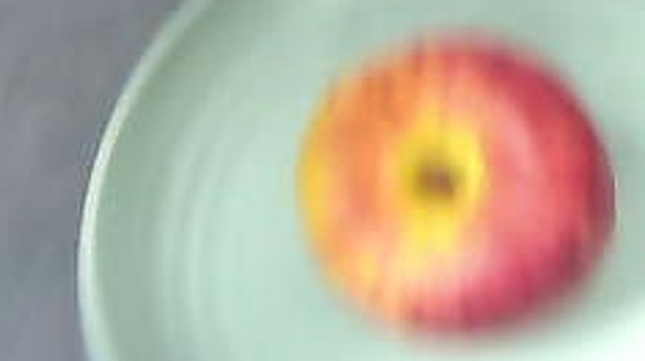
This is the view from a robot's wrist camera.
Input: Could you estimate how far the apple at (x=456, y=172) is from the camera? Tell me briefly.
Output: Along the camera's viewing axis, the apple at (x=456, y=172) is 27.2 cm out.
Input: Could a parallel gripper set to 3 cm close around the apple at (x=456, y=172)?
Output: no
